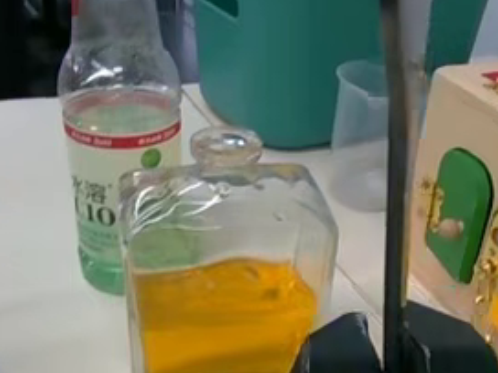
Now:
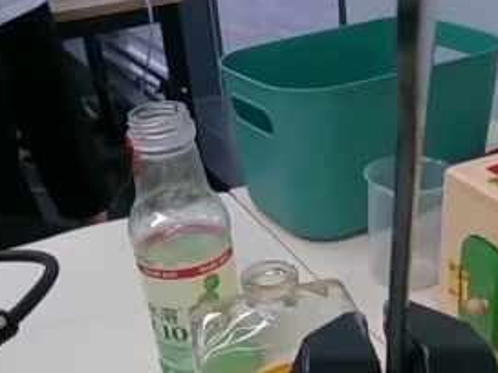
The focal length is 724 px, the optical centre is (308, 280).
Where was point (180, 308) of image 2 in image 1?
[110, 184]
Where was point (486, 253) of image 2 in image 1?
[469, 168]
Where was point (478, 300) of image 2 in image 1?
[453, 222]
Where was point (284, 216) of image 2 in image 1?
[239, 115]
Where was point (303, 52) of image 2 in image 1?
out of view
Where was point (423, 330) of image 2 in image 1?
on the gripper
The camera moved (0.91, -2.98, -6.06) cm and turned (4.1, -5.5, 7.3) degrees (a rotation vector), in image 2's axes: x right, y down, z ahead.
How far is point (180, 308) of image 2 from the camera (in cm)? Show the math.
Match in image 1: (110, 184)
Lens distortion: small
Without the rotation = (110, 184) rotated by (-4.1, 5.5, -7.3) degrees = (177, 259)
Parallax in y = 259 − 308 = -49 px
Pixels from centre = 259 − 280 = -21 px
Depth = (focal length × move down − pixels from centre × move ahead) ÷ parallax = (724 × (-2.98) − (-21) × (-6.06)) ÷ (-49) = (-2157.52 − 127.26) ÷ (-49) = -2284.78 ÷ (-49) = 46.6 cm
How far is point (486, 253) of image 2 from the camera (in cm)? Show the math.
Match in image 1: (469, 168)
Lens distortion: small
Without the rotation = (469, 168) rotated by (-4.1, 5.5, -7.3) degrees = (529, 194)
Parallax in y = 194 − 253 = -59 px
Pixels from centre = 194 − 280 = -86 px
Depth = (focal length × move down − pixels from centre × move ahead) ÷ parallax = (724 × (-2.98) − (-86) × (-6.06)) ÷ (-59) = (-2157.52 − 521.16) ÷ (-59) = -2678.68 ÷ (-59) = 45.4 cm
